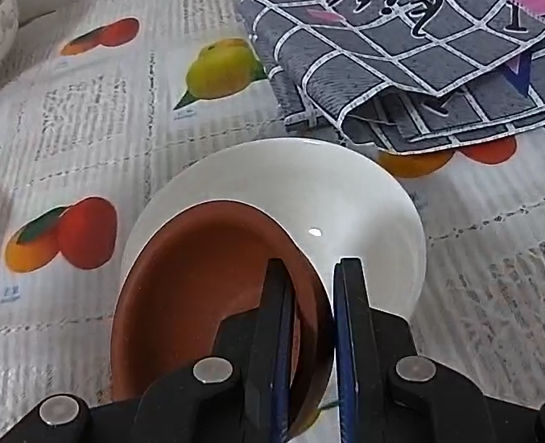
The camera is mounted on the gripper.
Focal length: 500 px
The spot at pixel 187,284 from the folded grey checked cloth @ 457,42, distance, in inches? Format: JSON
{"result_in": 9.7}
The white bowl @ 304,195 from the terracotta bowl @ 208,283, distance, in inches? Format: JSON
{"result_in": 4.1}
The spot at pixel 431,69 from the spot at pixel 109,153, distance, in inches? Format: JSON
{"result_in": 8.7}
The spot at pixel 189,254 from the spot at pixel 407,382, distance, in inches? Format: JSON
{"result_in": 2.9}
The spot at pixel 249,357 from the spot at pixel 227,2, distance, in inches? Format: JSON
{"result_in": 16.2}
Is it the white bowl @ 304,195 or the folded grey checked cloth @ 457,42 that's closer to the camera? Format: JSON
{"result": "white bowl"}
